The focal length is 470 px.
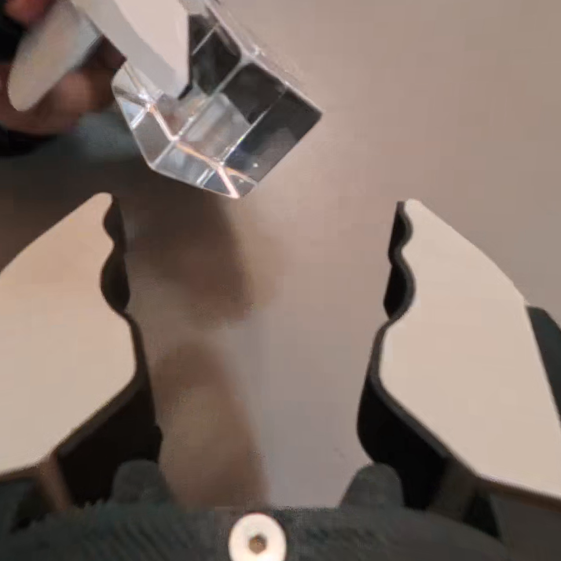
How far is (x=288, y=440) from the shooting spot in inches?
7.29

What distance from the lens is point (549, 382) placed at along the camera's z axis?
0.260ft

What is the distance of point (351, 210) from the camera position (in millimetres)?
229

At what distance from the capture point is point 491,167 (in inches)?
9.74

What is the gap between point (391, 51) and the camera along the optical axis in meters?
0.279

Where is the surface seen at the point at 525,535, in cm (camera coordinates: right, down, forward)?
(2.9, 2.9, 6.1)

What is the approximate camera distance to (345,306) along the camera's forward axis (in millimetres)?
209

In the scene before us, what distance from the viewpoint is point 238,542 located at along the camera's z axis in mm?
55

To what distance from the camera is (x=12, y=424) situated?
6.8 centimetres

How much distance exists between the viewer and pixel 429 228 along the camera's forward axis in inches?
4.48
